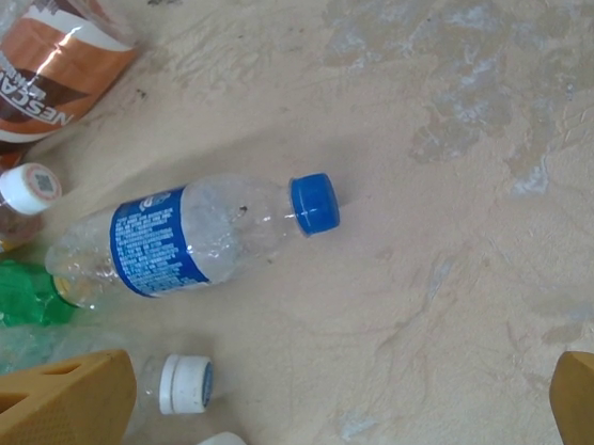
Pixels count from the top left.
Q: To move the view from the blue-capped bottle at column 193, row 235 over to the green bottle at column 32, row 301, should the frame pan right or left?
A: Left
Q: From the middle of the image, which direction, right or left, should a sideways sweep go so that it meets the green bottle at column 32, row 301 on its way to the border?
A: Left
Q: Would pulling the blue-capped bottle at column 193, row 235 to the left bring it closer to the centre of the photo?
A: No
